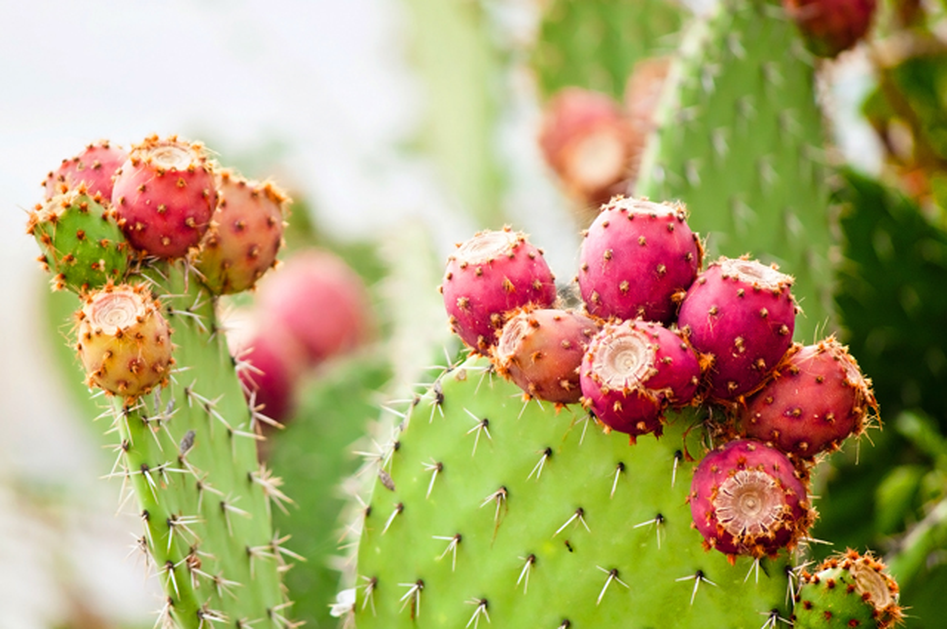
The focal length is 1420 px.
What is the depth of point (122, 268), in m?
0.656
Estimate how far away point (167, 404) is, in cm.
66.9
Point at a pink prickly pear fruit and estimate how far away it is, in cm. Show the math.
Location: (739, 323)
Opposite edges: (733, 400), (743, 258)
Apparent size = √((743 − 733)² + (400 − 258)²) = 142 px
Real size ≈ 6.1 cm
Depth = focal length × real size ÷ apparent size = 1420 × 6.1 ÷ 142 = 61.0 cm
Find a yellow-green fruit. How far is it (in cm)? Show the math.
Location: (123, 341)
Opposite edges: (108, 286), (139, 394)
Apparent size = √((139 − 108)² + (394 − 286)²) = 112 px
Real size ≈ 5.0 cm
Depth = focal length × real size ÷ apparent size = 1420 × 5.0 ÷ 112 = 63.4 cm
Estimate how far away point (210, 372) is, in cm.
72.7
